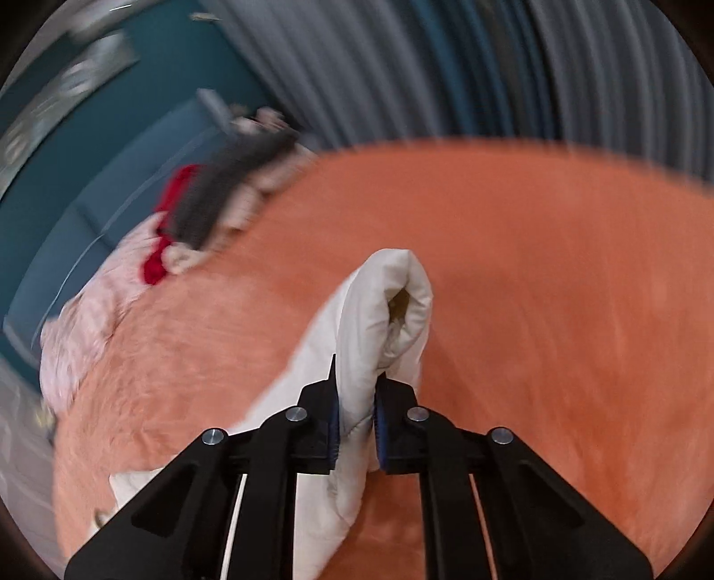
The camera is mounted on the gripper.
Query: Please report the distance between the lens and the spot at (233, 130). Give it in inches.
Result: 47.9 in
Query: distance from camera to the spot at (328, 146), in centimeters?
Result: 143.4 cm
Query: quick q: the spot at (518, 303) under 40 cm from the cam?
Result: Yep
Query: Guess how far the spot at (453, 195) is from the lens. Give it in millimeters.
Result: 348 mm
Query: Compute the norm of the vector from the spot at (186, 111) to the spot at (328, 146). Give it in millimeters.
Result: 880 mm
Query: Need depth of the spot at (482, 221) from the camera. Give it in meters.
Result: 0.289 m
